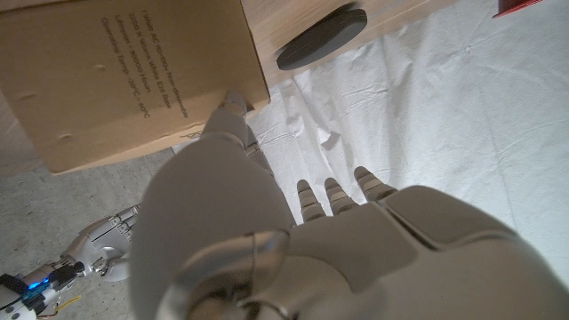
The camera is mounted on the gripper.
Question: which of the spot at x=110, y=123 and the spot at x=282, y=164 does the camera see from farther away
Answer: The spot at x=282, y=164.

Question: Which object lies further away from the lens, the spot at x=172, y=68 or the spot at x=405, y=53?
Answer: The spot at x=405, y=53.

Question: I need to know: is the spot at x=335, y=164 over 30 centimetres from the camera?
Answer: Yep.

Question: what's the real distance the spot at x=400, y=115 to the cardboard box @ x=125, y=81
I need it in centimeters.
Answer: Around 68.0 centimetres.

